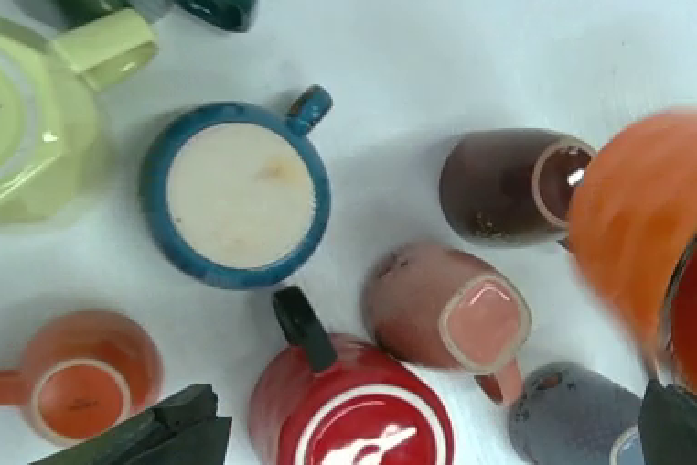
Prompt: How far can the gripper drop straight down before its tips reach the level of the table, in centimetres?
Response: 24.6cm

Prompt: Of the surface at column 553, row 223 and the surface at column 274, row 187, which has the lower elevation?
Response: the surface at column 274, row 187

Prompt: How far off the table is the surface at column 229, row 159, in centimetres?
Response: 6.3cm

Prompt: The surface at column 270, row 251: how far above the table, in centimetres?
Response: 6.2cm

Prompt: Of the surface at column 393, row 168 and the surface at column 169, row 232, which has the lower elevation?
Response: the surface at column 393, row 168

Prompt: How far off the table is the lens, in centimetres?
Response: 38.3cm

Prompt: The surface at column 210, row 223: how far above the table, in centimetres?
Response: 6.2cm

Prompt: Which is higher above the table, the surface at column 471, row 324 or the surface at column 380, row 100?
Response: the surface at column 471, row 324

